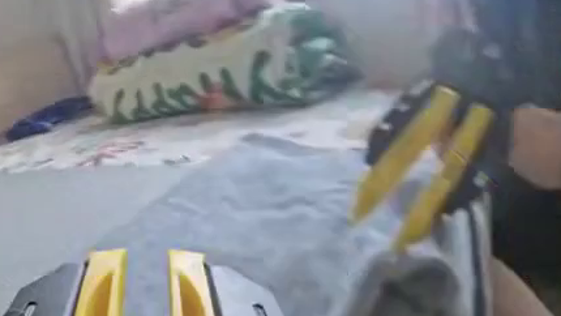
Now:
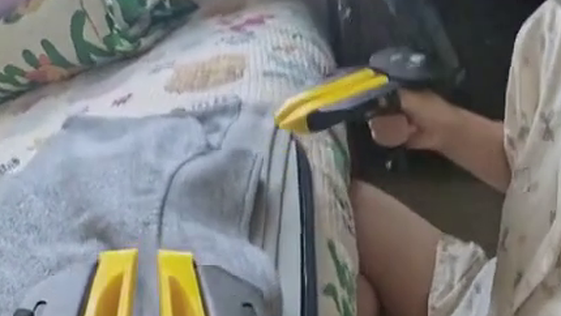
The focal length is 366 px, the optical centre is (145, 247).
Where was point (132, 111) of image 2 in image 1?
[311, 142]
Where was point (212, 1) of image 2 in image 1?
[377, 76]
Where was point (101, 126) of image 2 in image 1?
[284, 145]
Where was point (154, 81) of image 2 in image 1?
[327, 126]
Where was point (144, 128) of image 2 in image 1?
[332, 155]
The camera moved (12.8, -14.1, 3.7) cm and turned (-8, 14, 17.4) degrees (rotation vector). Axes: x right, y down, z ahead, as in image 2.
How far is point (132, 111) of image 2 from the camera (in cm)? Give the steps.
Same point in image 1: (311, 142)
Lens distortion: too large to triangulate
Estimated depth ≈ 87.3 cm
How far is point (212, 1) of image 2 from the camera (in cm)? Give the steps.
Same point in image 1: (377, 76)
Lens distortion: too large to triangulate
Estimated depth ≈ 163.7 cm
